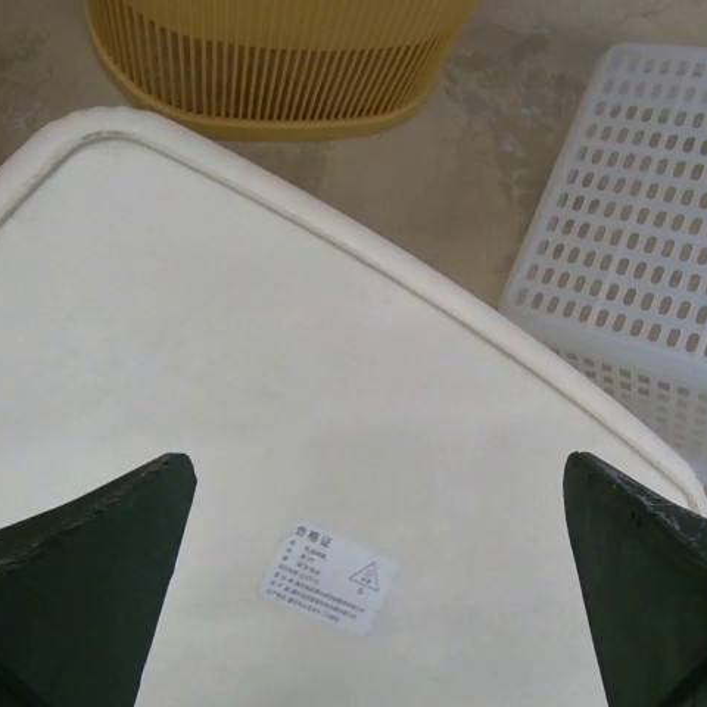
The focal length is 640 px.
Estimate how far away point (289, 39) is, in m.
0.330
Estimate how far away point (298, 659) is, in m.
0.239
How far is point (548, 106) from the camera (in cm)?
50.2
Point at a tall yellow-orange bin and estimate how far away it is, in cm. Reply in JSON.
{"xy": [262, 69], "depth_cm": 35.7}
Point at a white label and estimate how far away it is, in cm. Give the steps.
Location: (327, 578)
Endpoints: (276, 555), (382, 600)
Size in pixels = √((382 - 276)² + (600 - 555)²) = 115 px
Physical size ≈ 4.5 cm
Distance from the camera = focal length × physical size / size in pixels = 640 × 4.5 / 115 = 25.0 cm
